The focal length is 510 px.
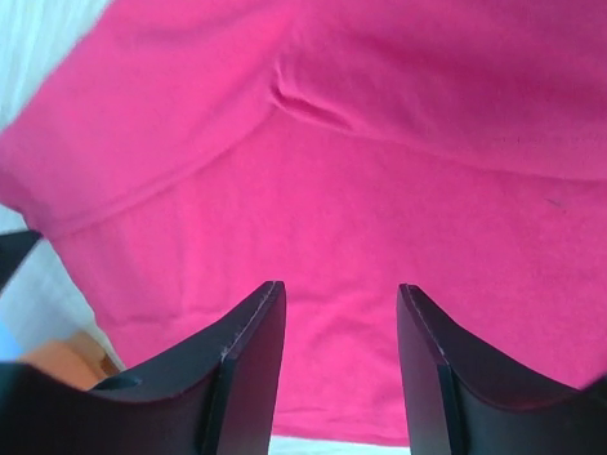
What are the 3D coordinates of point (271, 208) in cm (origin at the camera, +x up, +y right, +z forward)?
(1.1, -1.9, 30.3)

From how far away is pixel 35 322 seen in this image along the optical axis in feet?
2.377

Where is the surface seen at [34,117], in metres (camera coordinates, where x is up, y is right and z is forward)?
(0.090, -0.221, 0.433)

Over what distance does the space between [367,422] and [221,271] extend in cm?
14.8

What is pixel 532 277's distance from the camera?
0.704 ft

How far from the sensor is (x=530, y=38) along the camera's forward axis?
167 mm

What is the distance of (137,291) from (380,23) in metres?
0.355

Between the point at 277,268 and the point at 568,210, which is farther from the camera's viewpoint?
the point at 277,268

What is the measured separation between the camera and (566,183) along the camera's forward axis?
188 millimetres

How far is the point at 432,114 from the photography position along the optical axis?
187 mm

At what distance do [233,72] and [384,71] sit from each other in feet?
0.331

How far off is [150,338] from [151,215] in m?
0.166

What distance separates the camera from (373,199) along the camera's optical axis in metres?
0.253

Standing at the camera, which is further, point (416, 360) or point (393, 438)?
point (393, 438)

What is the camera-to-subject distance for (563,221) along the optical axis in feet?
0.638

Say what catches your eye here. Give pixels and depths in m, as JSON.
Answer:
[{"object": "t-shirt", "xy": [449, 114], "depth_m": 0.184}]

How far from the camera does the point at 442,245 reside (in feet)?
0.783

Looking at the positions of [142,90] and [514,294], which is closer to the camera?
[514,294]
